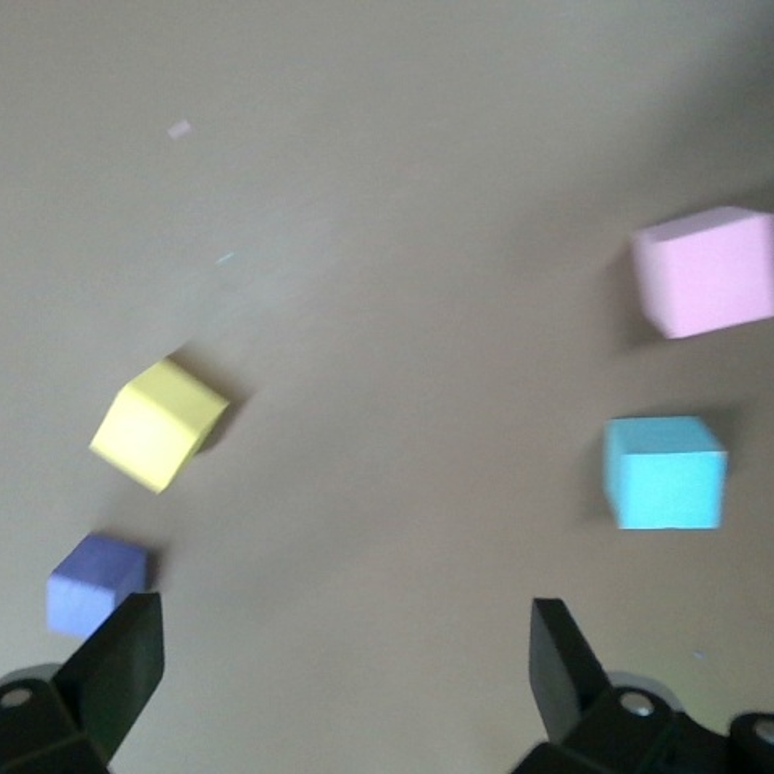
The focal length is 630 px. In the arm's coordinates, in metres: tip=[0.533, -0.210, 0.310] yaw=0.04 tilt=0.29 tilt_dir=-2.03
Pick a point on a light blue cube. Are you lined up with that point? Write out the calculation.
Light blue cube: at (663, 460)
Spot straight below the gripper: (431, 334)
Error right in the image ≈ 0.156 m
Error up in the image ≈ -0.069 m
Image right, in the arm's axes = (cos(yaw), sin(yaw)) = (cos(0.04), sin(0.04)) = (0.999, 0.040)
Image up, in the arm's axes = (-sin(yaw), cos(yaw)) = (-0.040, 0.999)
Move = error right × image right + error up × image up = 0.156 × (0.999, 0.040) + (-0.069) × (-0.040, 0.999) = (0.159, -0.063) m
New position = tip + move = (0.533, -0.210) + (0.159, -0.063) = (0.692, -0.273) m
Length of the move = √(0.159² + (-0.063)²) = 0.171 m
Lined up (within 0.02 m)? 0.171 ≥ 0.02, so no
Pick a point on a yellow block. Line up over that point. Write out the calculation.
Yellow block: at (165, 411)
Spot straight below the gripper: (431, 334)
Error right in the image ≈ -0.187 m
Error up in the image ≈ -0.046 m
Image right, in the arm's axes = (cos(yaw), sin(yaw)) = (cos(0.04), sin(0.04)) = (0.999, 0.040)
Image up, in the arm's axes = (-sin(yaw), cos(yaw)) = (-0.040, 0.999)
Move = error right × image right + error up × image up = -0.187 × (0.999, 0.040) + (-0.046) × (-0.040, 0.999) = (-0.185, -0.053) m
New position = tip + move = (0.533, -0.210) + (-0.185, -0.053) = (0.348, -0.263) m
Length of the move = √((-0.185)² + (-0.053)²) = 0.192 m
Lined up already (within 0.02 m)? 0.192 ≥ 0.02, so no
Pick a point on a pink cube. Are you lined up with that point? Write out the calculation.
Pink cube: at (710, 274)
Spot straight below the gripper: (431, 334)
Error right in the image ≈ 0.166 m
Error up in the image ≈ 0.053 m
Image right, in the arm's axes = (cos(yaw), sin(yaw)) = (cos(0.04), sin(0.04)) = (0.999, 0.040)
Image up, in the arm's axes = (-sin(yaw), cos(yaw)) = (-0.040, 0.999)
Move = error right × image right + error up × image up = 0.166 × (0.999, 0.040) + 0.053 × (-0.040, 0.999) = (0.164, 0.060) m
New position = tip + move = (0.533, -0.210) + (0.164, 0.060) = (0.697, -0.150) m
Length of the move = √(0.164² + 0.060²) = 0.175 m
Lined up (within 0.02 m)? 0.175 ≥ 0.02, so no
